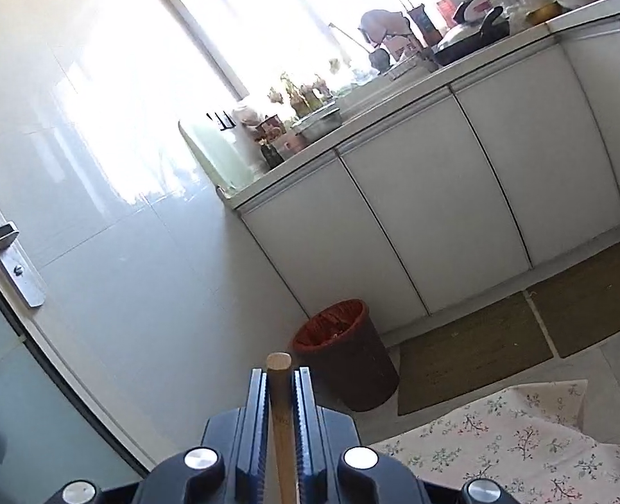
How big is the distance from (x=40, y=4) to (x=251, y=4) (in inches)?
41.14

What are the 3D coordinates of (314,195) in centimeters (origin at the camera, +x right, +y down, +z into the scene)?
(1.4, -18.0, 125.1)

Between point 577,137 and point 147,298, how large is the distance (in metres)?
1.285

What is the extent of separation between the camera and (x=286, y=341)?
1238 millimetres

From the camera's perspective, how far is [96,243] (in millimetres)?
767

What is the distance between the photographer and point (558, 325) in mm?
992

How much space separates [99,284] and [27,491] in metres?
0.466

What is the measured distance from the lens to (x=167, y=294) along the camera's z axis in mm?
892

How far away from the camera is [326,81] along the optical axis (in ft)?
5.482

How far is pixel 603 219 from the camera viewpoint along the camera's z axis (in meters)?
1.050

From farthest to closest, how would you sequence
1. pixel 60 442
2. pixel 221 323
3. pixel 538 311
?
1. pixel 538 311
2. pixel 221 323
3. pixel 60 442

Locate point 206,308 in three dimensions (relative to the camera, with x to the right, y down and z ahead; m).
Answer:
(-0.267, 0.144, 0.989)

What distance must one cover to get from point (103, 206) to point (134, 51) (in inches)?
30.20

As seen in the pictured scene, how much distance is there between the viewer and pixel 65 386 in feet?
1.537

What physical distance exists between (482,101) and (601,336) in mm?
735

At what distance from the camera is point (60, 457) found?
40.9 centimetres

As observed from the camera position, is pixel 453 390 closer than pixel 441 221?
Yes

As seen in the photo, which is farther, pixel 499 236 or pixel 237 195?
pixel 237 195

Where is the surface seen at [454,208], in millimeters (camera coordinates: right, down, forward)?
(446, -138, 1167)

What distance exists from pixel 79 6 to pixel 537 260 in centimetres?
180.5

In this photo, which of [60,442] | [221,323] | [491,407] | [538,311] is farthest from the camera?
[538,311]

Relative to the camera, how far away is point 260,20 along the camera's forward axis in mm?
1661

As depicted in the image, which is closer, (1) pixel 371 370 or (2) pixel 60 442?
(2) pixel 60 442
